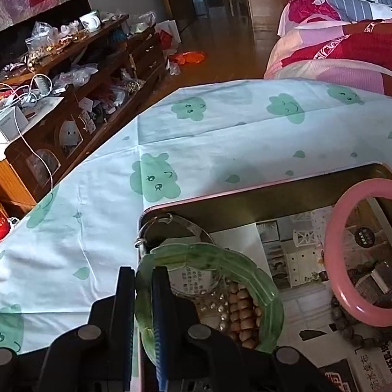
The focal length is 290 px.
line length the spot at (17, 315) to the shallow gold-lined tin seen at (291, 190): 23.0 centimetres
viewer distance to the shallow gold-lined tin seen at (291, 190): 20.5 centimetres
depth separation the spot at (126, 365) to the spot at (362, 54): 52.3 centimetres
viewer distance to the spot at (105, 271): 21.0 centimetres
